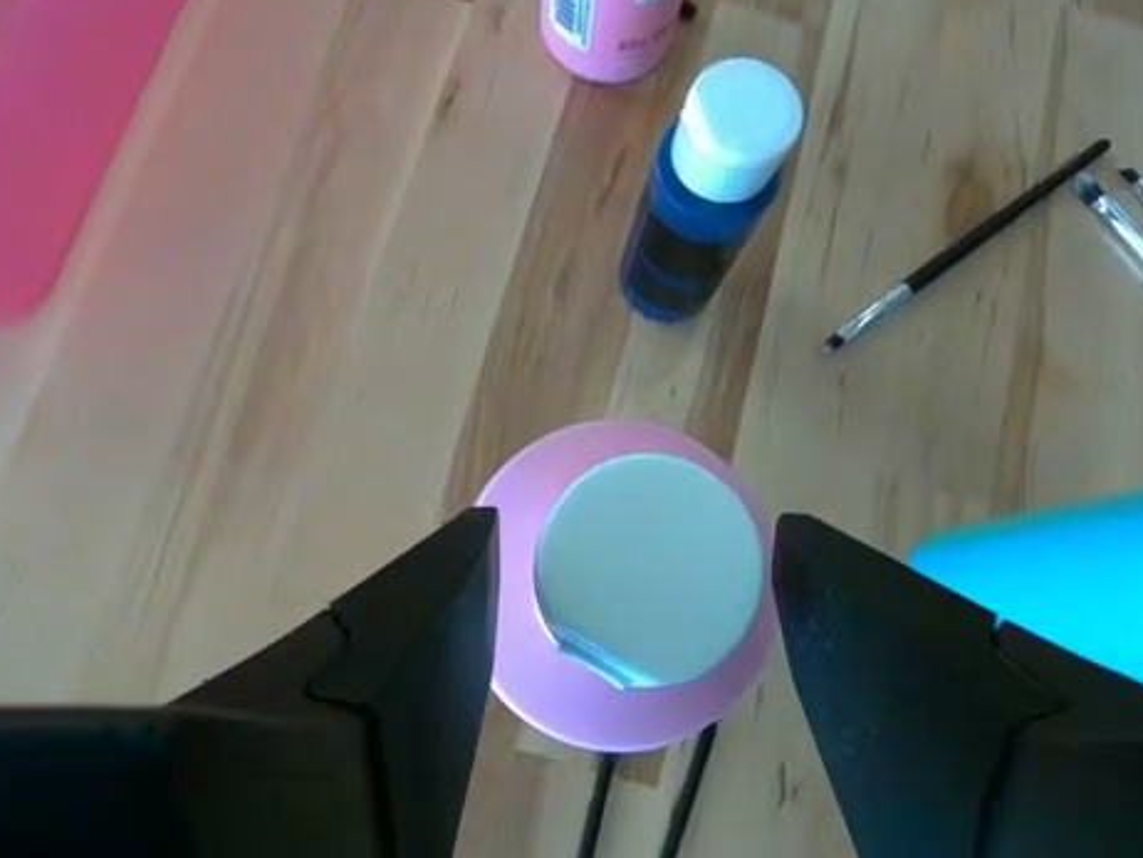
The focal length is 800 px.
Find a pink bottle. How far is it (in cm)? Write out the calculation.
Location: (609, 8)
Edge pixels: (543, 27), (674, 27)
Span in pixels = 674 - 543 = 131 px
True span ≈ 4.6 cm
Distance = focal length × true span / span in pixels = 800 × 4.6 / 131 = 28.1 cm
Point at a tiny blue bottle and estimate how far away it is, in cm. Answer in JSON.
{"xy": [731, 139], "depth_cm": 18.1}
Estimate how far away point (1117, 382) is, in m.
0.280
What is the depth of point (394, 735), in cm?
6.2
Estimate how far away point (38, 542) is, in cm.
24.5
